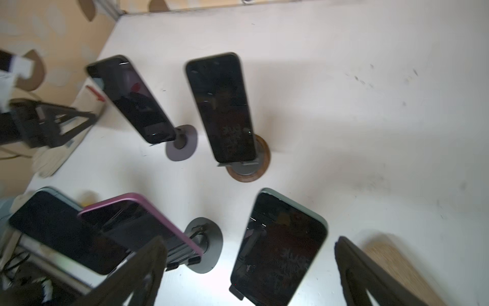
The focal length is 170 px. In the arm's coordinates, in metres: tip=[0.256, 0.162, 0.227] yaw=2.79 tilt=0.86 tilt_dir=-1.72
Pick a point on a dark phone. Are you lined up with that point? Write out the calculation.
Dark phone: at (286, 234)
Where the gripper would land if lowered vertically: (267, 234)
Offset right in the picture ≈ 0.019 m
Offset up in the picture ≈ 0.002 m
Picture right, in the arm's axes = (cos(yaw), sin(yaw)) = (cos(2.79), sin(2.79)) = (-0.939, 0.344)
Picture up, in the arm's axes = (-sin(yaw), cos(yaw)) = (-0.344, -0.939)
Move = offset right × picture right + offset up × picture up = 0.019 × (-0.939, 0.344) + 0.002 × (-0.344, -0.939) = (-0.019, 0.005) m
Goal = tip + move = (0.256, 0.162) + (-0.019, 0.005) = (0.237, 0.167) m
Length of the move = √((-0.019)² + 0.005²) = 0.01965 m
Lined up (within 0.02 m)? 0.01965 < 0.02, so yes
